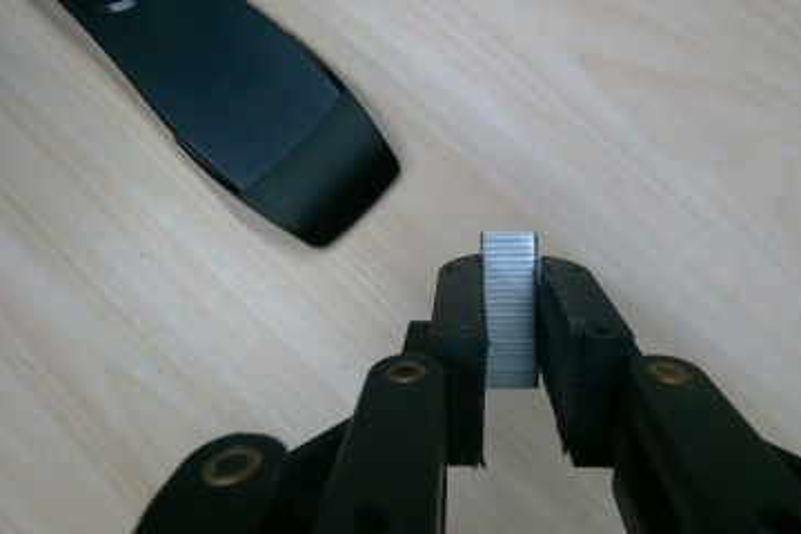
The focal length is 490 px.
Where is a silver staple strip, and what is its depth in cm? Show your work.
Position in the image: (510, 248)
Opposite edges: (509, 232), (509, 386)
Size in the image = 386 - 232 = 154 px
Real size ≈ 3.1 cm
Depth = focal length * real size / size in the image = 490 * 3.1 / 154 = 9.9 cm
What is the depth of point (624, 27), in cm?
16.2
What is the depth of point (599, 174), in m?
0.15
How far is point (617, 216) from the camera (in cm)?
15.2
